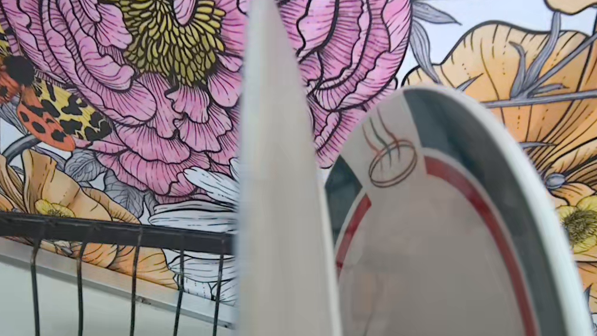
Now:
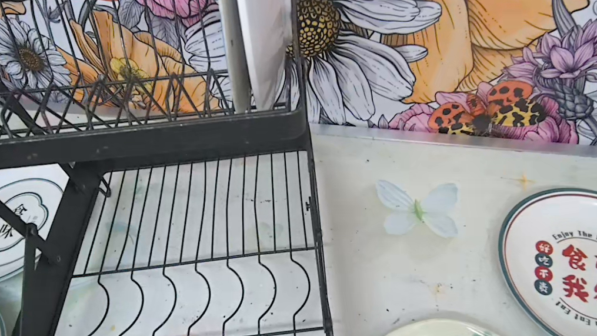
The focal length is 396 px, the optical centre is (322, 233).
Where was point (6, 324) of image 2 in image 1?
out of view
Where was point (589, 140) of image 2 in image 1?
out of view
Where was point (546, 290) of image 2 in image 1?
out of view
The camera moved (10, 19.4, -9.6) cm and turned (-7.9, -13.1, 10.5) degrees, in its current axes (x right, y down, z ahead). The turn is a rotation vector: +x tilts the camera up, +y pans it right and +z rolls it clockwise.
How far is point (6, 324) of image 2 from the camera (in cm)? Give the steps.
Same point in image 1: out of view, so can't triangulate
Depth by eye ≈ 43.6 cm
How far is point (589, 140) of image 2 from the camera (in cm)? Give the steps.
Same point in image 1: out of view, so can't triangulate
Depth by eye ≈ 56.0 cm
